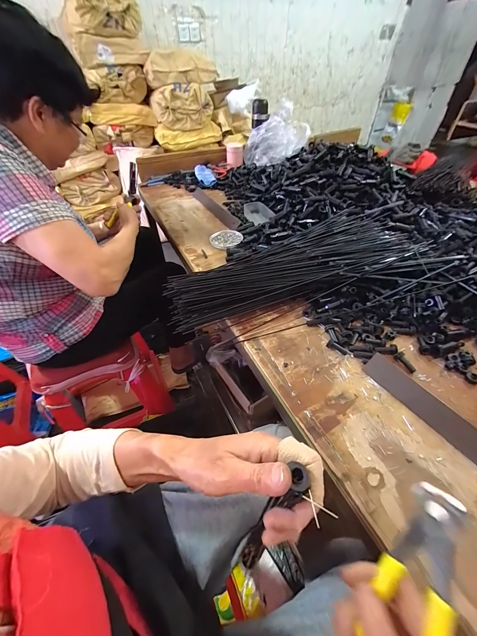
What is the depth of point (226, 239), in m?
0.743
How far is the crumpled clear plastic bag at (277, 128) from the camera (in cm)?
100.8
